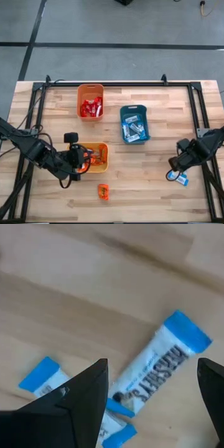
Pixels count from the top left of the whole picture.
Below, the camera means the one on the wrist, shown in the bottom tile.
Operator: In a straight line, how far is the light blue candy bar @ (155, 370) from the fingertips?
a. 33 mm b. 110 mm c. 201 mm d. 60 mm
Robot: a.
